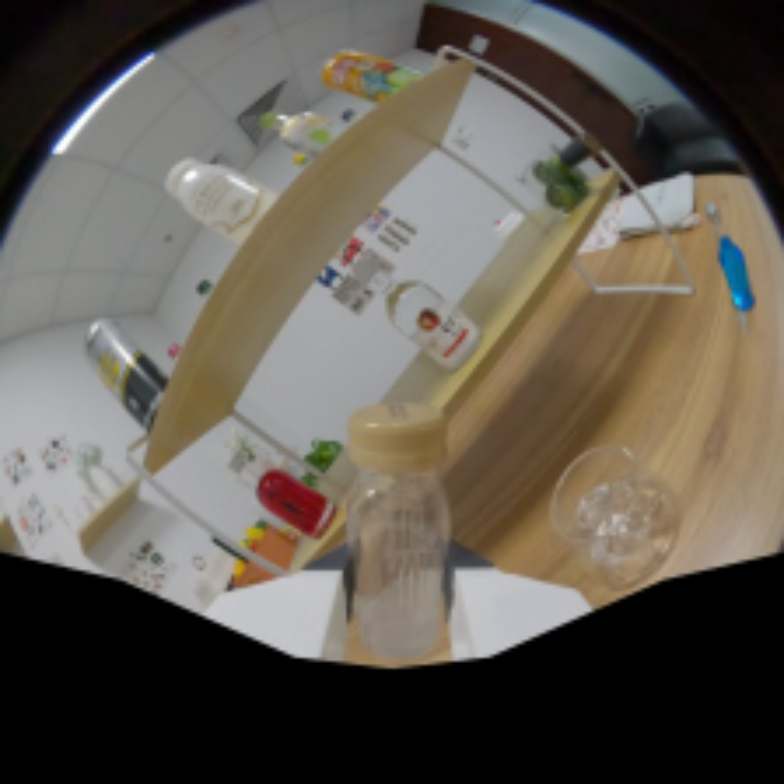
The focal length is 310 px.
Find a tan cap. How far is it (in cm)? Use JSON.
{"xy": [400, 439], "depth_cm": 8.3}
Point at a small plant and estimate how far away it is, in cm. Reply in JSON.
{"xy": [565, 176], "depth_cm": 16.9}
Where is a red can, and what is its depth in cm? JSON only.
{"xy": [295, 498], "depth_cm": 23.1}
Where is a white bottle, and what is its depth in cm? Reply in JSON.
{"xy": [218, 194], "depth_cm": 16.4}
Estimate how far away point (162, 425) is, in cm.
19.3
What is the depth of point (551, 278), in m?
0.179
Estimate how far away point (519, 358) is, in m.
0.492
